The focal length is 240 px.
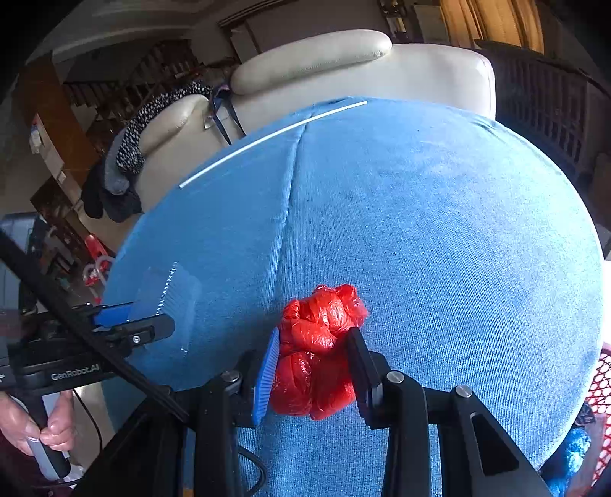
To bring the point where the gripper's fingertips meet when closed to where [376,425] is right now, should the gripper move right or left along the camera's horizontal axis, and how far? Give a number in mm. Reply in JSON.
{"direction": "right", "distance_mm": 22}

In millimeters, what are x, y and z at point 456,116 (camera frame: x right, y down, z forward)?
(315, -326, 348)

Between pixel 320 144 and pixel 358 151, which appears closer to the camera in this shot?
pixel 358 151

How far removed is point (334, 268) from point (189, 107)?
0.908m

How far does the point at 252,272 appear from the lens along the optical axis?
0.741ft

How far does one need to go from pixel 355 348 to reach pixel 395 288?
8.2 centimetres

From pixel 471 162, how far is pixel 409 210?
14.5cm

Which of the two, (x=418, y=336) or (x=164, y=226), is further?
(x=164, y=226)

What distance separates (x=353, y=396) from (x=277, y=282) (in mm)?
124

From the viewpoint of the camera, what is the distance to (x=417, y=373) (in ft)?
0.405

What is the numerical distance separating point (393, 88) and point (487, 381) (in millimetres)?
752

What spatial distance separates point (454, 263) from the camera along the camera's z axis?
16.1 cm

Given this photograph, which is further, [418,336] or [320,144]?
[320,144]

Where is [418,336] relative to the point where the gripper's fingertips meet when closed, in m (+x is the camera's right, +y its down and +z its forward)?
(0.071, 0.008, 0.009)

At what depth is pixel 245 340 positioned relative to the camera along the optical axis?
178 millimetres

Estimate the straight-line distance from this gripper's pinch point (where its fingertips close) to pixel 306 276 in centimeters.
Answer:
7.8

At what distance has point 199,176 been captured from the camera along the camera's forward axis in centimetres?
51.6

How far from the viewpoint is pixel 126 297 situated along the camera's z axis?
0.938 feet

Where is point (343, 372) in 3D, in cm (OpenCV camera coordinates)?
(1.7, 5.3, 11.1)

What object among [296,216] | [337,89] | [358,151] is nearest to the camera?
[296,216]

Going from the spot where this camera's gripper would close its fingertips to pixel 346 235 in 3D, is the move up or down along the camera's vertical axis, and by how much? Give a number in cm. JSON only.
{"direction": "up", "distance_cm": 6.8}

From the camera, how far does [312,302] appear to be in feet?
0.438

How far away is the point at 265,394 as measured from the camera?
8.3 cm

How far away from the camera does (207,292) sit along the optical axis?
0.228 meters

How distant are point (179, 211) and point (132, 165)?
657 millimetres

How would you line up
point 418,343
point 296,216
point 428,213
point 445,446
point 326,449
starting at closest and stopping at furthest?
1. point 445,446
2. point 326,449
3. point 418,343
4. point 428,213
5. point 296,216

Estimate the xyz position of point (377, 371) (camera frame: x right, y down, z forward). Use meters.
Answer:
(0.027, 0.040, 0.083)
